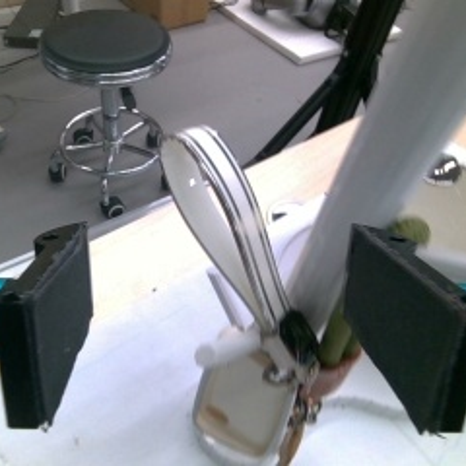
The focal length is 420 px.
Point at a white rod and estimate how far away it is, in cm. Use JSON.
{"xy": [463, 33], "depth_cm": 7.5}
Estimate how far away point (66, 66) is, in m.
0.95
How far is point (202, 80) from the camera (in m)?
1.77
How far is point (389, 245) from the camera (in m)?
0.09
